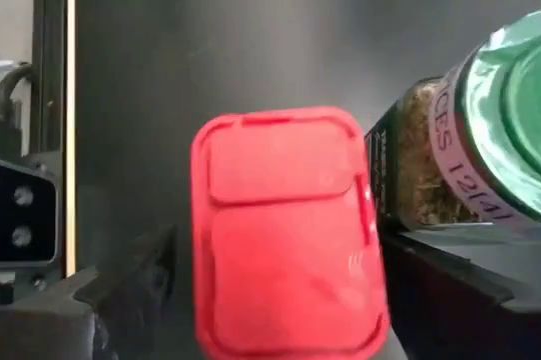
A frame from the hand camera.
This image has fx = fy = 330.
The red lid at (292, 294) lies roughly 3.3 cm from the fingertips.
